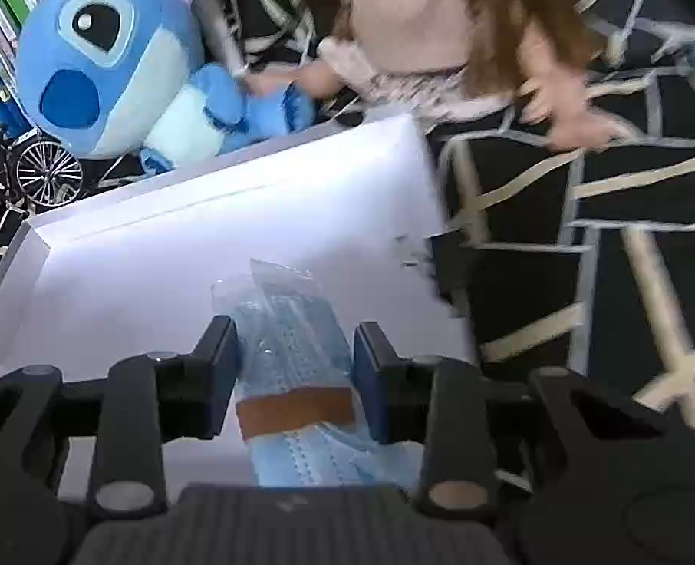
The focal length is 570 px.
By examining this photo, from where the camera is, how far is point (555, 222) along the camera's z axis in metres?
0.28

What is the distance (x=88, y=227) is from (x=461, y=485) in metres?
0.38

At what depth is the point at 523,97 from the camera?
329 millimetres

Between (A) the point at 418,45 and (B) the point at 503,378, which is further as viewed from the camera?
(A) the point at 418,45

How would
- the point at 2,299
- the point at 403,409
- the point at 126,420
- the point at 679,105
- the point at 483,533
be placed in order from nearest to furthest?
the point at 483,533 → the point at 126,420 → the point at 403,409 → the point at 679,105 → the point at 2,299

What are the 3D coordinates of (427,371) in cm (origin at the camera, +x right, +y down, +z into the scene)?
(1.6, 1.8, 11.1)

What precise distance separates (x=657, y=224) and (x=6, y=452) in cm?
28.4

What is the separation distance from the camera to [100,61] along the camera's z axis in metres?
0.30

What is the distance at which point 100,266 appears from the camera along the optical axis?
1.212ft

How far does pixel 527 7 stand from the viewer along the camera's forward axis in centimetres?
29.0

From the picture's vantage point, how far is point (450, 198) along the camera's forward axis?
0.32 m

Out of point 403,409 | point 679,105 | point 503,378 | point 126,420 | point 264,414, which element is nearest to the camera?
point 126,420

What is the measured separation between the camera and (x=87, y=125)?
33.1cm

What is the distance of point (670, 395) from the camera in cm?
20.6

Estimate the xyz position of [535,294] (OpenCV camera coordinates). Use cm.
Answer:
(8.9, 0.7, 26.1)

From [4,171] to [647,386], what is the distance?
50.9cm

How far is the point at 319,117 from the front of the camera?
0.39 metres

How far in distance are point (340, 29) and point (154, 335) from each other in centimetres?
24.5

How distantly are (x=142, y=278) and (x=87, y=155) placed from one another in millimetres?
100

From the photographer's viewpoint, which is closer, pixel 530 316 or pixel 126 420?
pixel 126 420

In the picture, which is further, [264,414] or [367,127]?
[367,127]

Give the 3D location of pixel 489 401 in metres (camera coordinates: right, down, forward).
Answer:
(0.024, 0.021, 0.094)

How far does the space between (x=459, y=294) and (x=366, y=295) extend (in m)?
0.06
